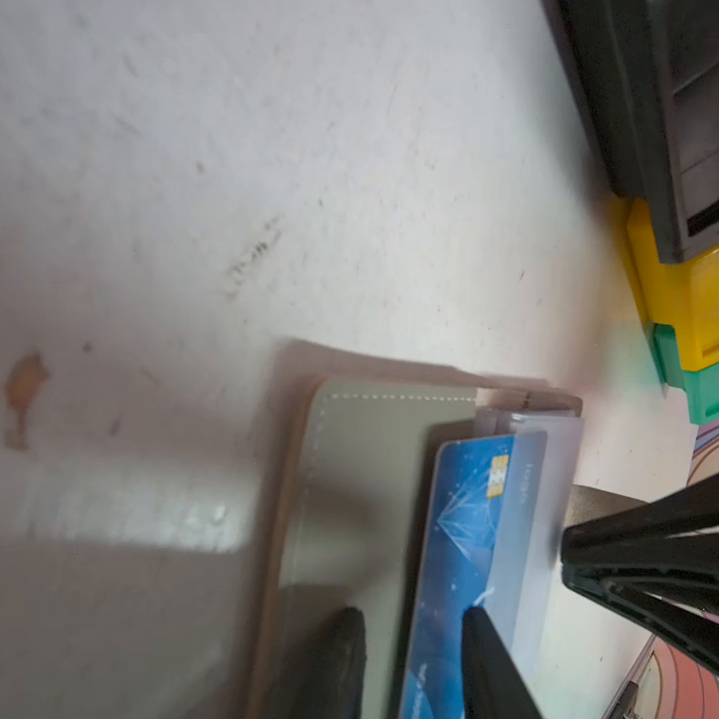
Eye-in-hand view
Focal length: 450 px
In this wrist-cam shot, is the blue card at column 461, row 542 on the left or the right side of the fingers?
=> Right!
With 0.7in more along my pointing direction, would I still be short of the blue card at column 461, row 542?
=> Yep
